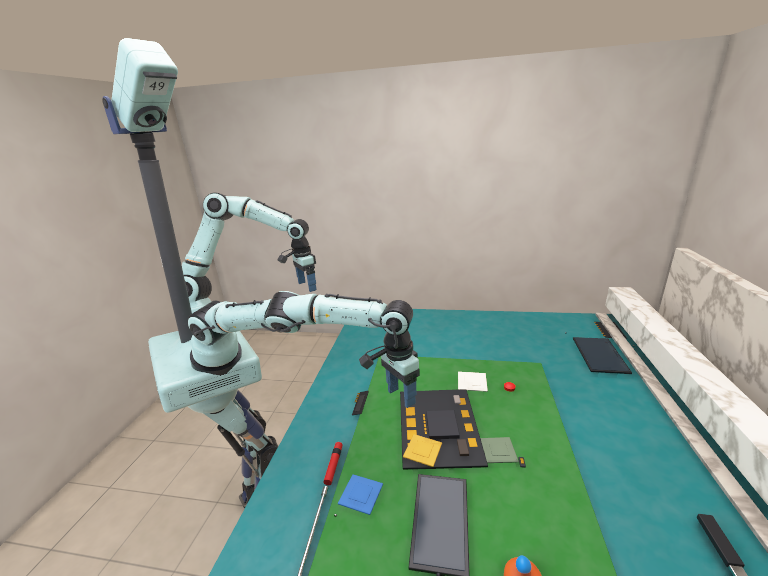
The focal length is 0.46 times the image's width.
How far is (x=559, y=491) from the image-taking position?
0.875 meters

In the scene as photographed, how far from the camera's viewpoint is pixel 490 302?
108.32 inches

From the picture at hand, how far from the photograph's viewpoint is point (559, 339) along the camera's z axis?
147.9cm

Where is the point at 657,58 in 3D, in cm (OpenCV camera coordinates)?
(148.8, -124.9, 200.1)

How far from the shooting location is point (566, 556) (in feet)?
2.447

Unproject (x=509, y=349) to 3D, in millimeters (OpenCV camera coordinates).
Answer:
(490, 240, 1437)

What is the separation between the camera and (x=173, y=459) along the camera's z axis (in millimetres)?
1987

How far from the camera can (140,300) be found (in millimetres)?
2315

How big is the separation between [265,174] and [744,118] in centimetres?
275.9

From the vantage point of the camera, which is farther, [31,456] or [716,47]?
[716,47]

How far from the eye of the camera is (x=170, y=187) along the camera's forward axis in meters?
2.545

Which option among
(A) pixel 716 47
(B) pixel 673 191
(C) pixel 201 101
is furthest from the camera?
(C) pixel 201 101

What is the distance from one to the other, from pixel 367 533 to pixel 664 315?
145.0cm

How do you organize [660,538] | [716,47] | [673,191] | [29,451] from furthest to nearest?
[673,191] > [716,47] > [29,451] > [660,538]

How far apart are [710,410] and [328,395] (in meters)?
1.082

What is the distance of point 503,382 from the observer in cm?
124.8

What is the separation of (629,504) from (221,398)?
1190 mm

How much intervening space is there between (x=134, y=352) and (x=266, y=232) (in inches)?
46.66

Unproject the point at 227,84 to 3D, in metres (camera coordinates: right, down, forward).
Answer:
(-1.039, -1.351, 2.442)

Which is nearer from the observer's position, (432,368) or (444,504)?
(444,504)

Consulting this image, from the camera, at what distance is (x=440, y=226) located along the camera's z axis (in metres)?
2.583

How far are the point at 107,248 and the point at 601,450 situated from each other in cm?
250.7

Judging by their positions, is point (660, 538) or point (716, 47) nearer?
point (660, 538)
